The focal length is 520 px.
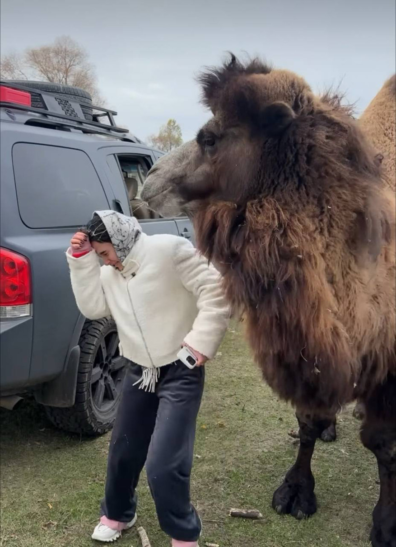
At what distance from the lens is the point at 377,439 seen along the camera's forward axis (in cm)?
263

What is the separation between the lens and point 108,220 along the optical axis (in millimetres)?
2682

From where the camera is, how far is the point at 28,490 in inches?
139

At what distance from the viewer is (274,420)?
14.9ft

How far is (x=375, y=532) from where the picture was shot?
2936 mm

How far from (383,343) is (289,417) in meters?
2.64

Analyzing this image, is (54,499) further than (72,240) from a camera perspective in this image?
Yes

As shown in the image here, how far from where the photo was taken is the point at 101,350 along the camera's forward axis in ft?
13.7

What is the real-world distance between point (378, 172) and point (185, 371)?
132cm

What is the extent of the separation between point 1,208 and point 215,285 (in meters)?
1.65

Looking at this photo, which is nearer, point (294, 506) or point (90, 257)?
point (90, 257)

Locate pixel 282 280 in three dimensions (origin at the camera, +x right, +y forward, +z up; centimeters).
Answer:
(33, 202, -3)

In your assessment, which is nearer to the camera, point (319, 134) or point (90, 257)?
point (319, 134)

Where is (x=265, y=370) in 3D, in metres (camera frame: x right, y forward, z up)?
(0.30, 2.32, -0.43)

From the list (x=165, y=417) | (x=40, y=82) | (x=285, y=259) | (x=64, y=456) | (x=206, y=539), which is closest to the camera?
(x=285, y=259)

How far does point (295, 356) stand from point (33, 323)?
1.92 m

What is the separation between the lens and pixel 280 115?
209 centimetres

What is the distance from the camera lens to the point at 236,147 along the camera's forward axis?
221 centimetres

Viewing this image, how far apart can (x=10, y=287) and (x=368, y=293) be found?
2.20 m

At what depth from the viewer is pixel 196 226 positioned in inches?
91.0

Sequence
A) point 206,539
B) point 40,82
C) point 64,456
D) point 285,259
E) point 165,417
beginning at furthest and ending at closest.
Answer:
point 40,82 > point 64,456 > point 206,539 > point 165,417 > point 285,259

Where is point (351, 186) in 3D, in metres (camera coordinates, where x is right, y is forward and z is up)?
(0.61, 2.07, 0.34)

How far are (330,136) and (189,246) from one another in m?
0.95
